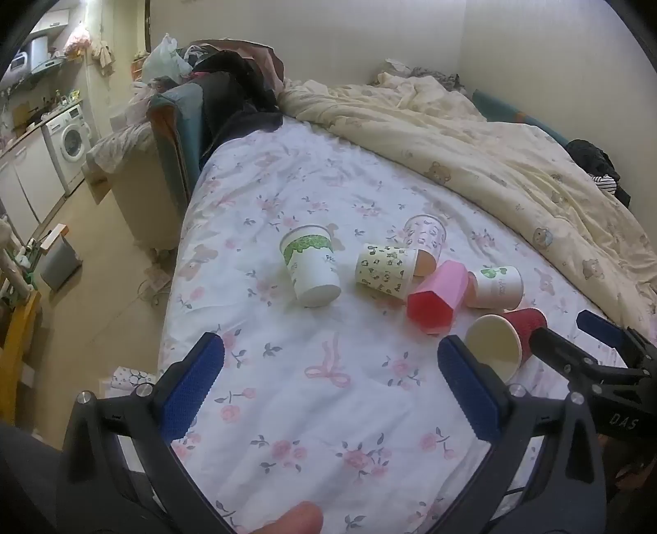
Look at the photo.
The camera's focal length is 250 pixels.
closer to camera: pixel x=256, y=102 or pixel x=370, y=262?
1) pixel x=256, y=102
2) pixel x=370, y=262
2
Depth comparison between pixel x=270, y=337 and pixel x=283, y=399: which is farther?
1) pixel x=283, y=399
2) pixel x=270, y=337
2
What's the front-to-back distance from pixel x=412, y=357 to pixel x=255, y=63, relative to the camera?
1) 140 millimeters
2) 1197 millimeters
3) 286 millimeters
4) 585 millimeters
4
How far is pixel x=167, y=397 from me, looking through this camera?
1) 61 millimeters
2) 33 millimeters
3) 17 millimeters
1
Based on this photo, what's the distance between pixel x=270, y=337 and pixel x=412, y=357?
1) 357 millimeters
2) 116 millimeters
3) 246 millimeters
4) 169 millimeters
4
